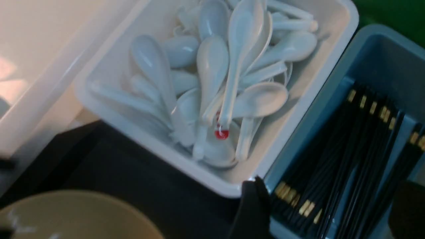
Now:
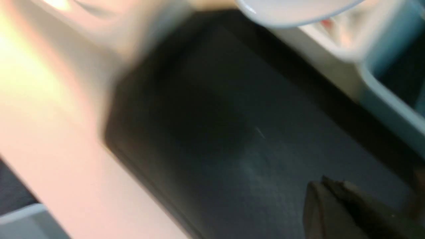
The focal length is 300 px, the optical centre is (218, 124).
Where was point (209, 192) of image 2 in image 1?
out of view
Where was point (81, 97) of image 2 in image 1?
out of view
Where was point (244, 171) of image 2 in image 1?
out of view
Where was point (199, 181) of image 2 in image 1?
out of view
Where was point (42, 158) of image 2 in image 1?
out of view
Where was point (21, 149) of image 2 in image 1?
out of view
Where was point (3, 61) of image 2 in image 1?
out of view
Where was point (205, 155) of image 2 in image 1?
out of view
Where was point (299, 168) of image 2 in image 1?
out of view
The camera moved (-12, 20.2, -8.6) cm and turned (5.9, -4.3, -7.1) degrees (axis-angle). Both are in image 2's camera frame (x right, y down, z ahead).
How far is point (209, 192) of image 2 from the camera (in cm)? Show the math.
In image 1: out of view, so can't triangulate
Estimated depth ≈ 41.0 cm
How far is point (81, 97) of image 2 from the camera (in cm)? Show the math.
In image 1: out of view, so can't triangulate
Estimated depth ≈ 44.6 cm
